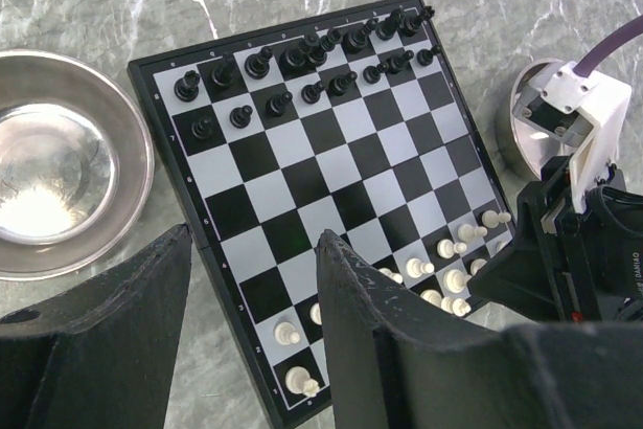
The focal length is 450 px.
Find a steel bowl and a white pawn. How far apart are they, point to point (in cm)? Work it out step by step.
Steel bowl: pixel (22, 145), depth ≈ 29.6 cm
White pawn: pixel (286, 334), depth ≈ 31.6 cm
Offset in the image plane ≈ 21.9 cm
Depth offset = 31.6 - 29.6 = 2.0 cm
Total distance = √(offset in the image plane² + depth offset²) = √(21.9² + 2.0²) = 22.0 cm
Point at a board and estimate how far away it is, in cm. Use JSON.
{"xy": [366, 164], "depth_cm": 37.1}
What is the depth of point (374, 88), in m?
0.387
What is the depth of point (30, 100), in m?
0.296
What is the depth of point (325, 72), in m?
0.372
